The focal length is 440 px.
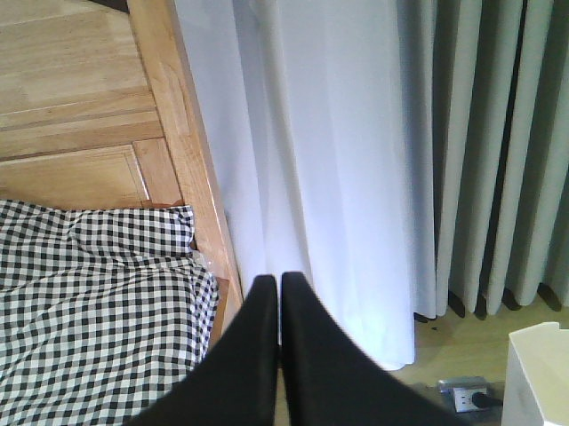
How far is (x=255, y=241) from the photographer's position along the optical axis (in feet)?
3.333

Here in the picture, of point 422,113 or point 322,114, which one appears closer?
point 322,114

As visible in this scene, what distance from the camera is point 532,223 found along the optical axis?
114.2 centimetres

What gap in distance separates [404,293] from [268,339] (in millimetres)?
1028

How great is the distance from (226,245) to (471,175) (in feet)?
2.080

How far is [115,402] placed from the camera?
1.966 ft

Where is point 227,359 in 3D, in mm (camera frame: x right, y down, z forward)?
(-8, 29, 77)

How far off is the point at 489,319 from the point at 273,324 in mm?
1393

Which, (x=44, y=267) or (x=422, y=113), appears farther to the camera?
(x=422, y=113)

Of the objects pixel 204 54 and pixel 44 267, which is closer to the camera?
pixel 44 267

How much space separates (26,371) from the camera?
660 mm

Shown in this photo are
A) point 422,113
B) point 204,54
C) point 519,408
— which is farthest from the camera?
point 422,113

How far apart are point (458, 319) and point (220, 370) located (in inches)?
54.94

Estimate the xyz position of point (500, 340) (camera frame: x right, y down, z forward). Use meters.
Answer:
(0.621, 0.405, 1.227)

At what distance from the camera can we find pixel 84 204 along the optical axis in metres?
0.897

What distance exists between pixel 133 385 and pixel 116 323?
0.390 feet

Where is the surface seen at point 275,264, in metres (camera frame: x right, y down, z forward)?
(0.001, 0.166, 1.027)

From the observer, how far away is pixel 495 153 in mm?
1030

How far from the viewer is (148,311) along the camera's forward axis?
2.338 ft

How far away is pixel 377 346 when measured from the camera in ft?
3.629

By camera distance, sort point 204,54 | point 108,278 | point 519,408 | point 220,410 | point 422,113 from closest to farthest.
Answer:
point 220,410
point 519,408
point 108,278
point 204,54
point 422,113

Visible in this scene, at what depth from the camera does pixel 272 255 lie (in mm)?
1023

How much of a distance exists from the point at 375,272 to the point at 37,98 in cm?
78.1
